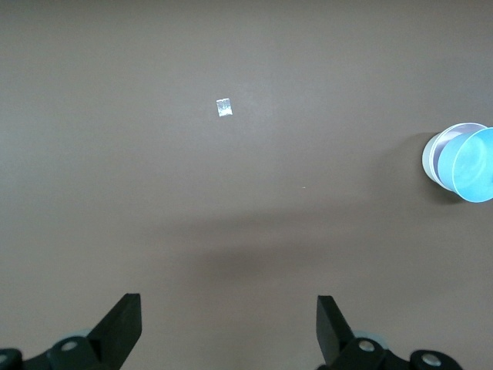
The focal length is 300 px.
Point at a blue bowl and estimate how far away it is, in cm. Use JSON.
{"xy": [466, 157], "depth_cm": 47.8}
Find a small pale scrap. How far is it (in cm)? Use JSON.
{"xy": [225, 109], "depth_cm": 54.5}
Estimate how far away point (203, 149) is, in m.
0.55
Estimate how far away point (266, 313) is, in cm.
58.9
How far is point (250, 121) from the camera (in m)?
0.55
